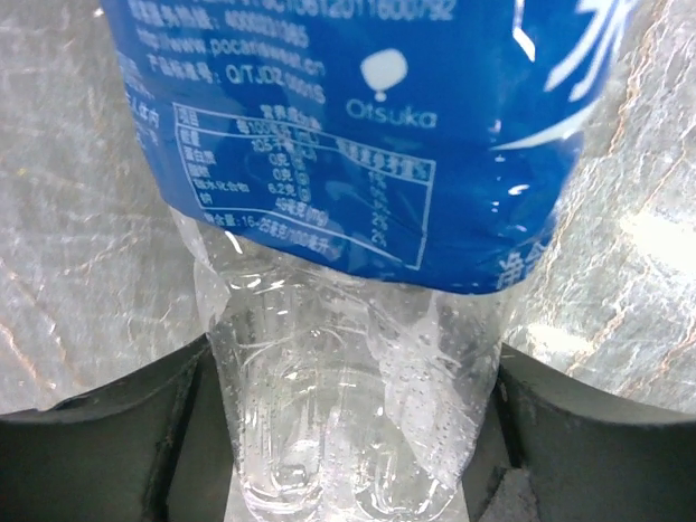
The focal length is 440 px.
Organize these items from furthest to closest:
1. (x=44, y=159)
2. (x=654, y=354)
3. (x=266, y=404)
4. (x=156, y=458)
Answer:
(x=654, y=354) > (x=44, y=159) > (x=266, y=404) > (x=156, y=458)

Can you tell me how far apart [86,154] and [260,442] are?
3.81 inches

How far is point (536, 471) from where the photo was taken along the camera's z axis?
0.070m

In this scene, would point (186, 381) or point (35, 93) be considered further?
point (35, 93)

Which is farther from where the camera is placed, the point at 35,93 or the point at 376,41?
the point at 35,93

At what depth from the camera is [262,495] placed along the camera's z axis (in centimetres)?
11.9

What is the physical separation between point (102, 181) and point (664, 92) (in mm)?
157

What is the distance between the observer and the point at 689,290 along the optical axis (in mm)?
140

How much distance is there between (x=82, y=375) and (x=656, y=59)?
0.230m

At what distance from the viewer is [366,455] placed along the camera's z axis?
0.357 ft

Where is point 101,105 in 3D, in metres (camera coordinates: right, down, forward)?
(-0.068, -0.043, 0.120)

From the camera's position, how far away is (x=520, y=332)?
0.156 m

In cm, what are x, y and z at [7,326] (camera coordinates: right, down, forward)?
(-13.7, 2.7, 17.6)

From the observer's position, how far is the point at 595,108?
110mm

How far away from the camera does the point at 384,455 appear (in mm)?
108

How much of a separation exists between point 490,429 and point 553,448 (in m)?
0.025

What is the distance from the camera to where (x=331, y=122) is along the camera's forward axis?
0.060 m

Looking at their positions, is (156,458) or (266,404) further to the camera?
(266,404)

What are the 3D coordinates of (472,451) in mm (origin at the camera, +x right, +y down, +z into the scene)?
(28, 43, 97)

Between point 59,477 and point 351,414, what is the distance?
0.217 ft

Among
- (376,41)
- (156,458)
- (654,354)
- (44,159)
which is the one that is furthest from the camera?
(654,354)

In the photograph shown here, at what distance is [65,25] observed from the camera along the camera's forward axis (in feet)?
0.359
